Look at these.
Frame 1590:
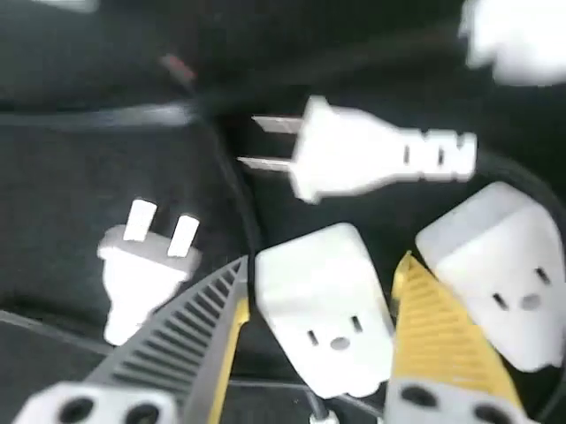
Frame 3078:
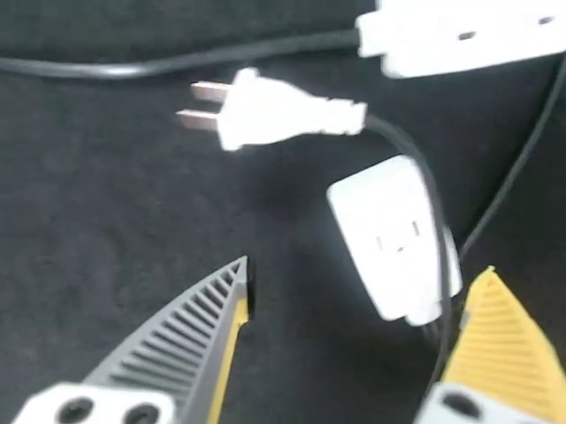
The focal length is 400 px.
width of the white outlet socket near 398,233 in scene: 28 millimeters.
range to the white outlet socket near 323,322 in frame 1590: 106 millimeters.
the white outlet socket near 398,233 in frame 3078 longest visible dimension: 59 millimeters.
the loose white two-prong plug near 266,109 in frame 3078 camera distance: 117 millimeters.
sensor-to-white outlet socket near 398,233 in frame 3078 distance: 131 millimeters.
